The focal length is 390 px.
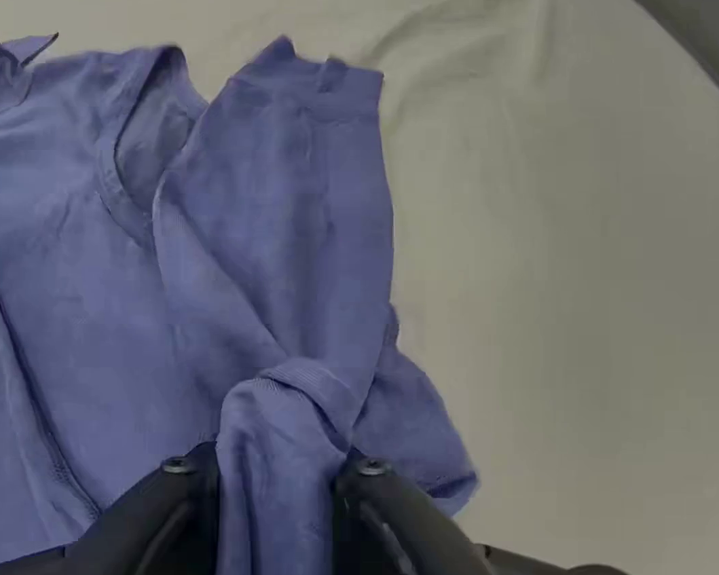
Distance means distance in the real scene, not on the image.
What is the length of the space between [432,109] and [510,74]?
9.8 centimetres

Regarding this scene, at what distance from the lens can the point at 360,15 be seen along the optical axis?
0.922ft

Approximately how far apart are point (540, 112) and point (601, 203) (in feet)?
0.26

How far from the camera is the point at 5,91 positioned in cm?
14.2

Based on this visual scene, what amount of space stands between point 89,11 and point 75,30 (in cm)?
5.1

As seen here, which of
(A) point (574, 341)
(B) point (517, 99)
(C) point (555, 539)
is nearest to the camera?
(C) point (555, 539)

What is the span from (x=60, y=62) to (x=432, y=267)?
24.3 centimetres

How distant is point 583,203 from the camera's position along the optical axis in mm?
204

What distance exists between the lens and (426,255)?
17.3cm

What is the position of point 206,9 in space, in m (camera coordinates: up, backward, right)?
(0.263, -0.278, -0.129)

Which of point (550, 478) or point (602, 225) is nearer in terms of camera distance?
point (550, 478)

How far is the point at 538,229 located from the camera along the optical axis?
0.621ft

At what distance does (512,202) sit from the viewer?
0.20m

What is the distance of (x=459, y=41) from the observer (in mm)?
274

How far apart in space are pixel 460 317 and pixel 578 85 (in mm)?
258

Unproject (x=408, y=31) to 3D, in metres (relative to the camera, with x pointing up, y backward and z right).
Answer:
(0.207, -0.273, 0.050)

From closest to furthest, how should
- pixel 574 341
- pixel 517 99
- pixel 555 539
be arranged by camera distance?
pixel 555 539
pixel 574 341
pixel 517 99

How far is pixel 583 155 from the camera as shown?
0.22m

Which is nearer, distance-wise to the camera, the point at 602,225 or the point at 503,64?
the point at 602,225

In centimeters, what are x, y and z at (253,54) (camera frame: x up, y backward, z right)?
(16.8, -23.7, -6.9)

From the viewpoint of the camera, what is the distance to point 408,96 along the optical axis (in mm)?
227

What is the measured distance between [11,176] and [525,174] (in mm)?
273

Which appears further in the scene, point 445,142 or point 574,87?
point 574,87
